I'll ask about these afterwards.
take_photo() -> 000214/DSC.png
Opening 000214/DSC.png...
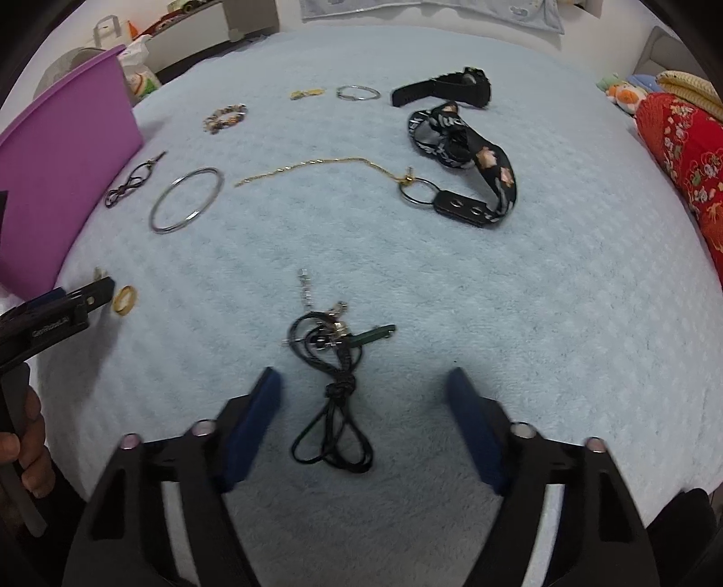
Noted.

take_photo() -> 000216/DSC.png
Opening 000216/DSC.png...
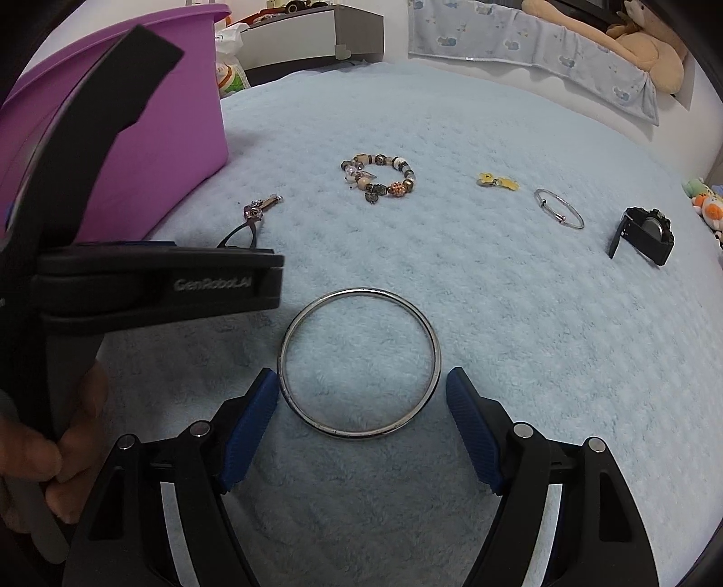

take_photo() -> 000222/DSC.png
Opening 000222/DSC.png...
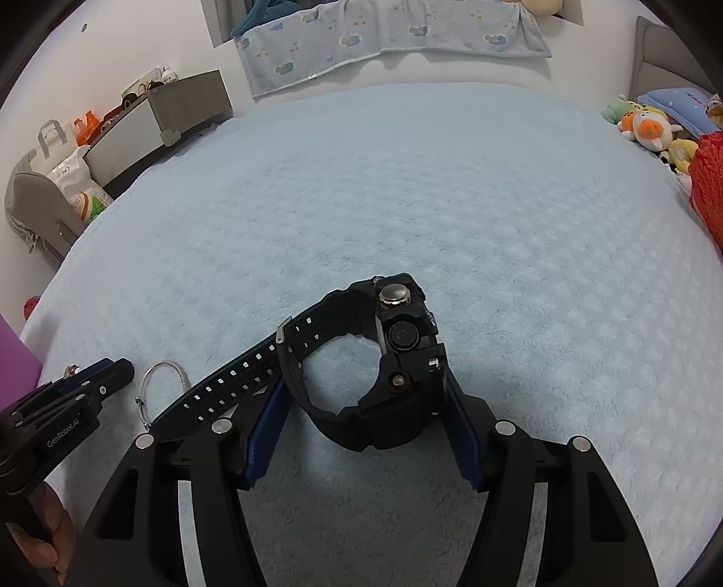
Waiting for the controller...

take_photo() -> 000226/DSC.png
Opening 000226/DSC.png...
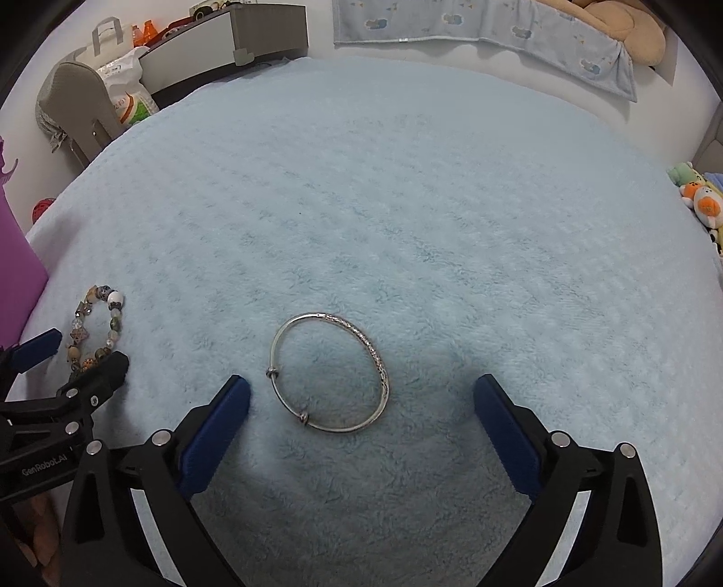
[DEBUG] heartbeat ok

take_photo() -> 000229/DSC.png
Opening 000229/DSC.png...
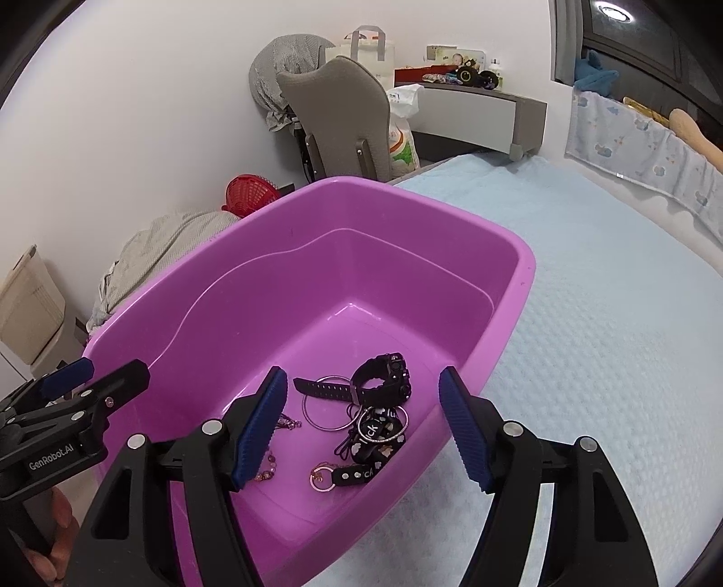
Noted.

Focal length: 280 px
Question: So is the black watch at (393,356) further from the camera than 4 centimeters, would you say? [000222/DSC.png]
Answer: yep

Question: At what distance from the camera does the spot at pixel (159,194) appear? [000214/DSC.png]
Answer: 18.5 centimeters

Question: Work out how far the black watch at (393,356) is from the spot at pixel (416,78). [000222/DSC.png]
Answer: 107.5 centimeters

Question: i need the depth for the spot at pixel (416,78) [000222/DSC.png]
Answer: 73.1 centimeters

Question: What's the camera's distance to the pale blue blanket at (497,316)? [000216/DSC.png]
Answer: 12.7 centimeters

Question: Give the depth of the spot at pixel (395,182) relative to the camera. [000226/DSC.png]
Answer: 17.8 centimeters

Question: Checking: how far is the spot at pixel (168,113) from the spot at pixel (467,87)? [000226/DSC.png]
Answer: 69.0 centimeters

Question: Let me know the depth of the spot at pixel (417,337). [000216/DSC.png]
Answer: 12.2 centimeters

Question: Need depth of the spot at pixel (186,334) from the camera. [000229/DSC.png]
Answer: 24.5 centimeters

